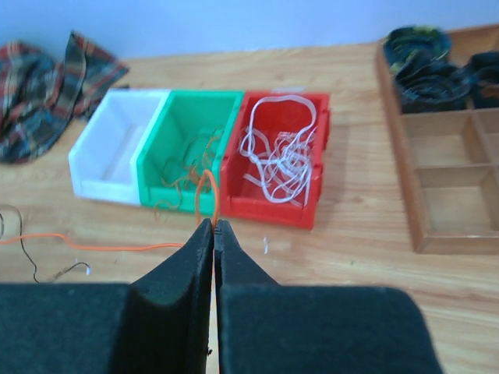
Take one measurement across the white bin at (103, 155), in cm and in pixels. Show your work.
Actual size: about 18.8 cm
Opposite edges: (98, 200), (127, 90)
Size in pixels = sqrt((127 - 98)^2 + (200 - 90)^2) = 114 px
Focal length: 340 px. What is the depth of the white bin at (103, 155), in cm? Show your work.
Distance = focal length * actual size / size in pixels = 340 * 18.8 / 114 = 56.1 cm
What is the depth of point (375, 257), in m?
0.396
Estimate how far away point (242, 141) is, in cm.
46.0
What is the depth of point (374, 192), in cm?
44.2
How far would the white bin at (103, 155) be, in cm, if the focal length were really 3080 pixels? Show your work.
Distance = focal length * actual size / size in pixels = 3080 * 18.8 / 114 = 507.9 cm
